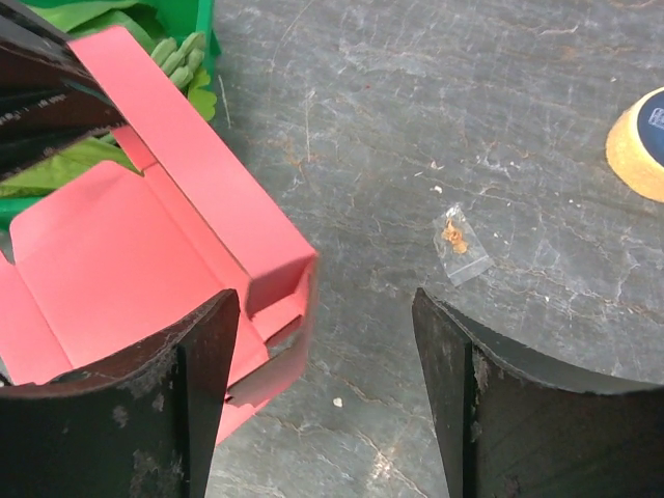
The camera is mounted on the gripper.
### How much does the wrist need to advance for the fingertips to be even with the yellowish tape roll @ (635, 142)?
19.7 centimeters

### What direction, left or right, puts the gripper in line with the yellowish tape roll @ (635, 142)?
Right

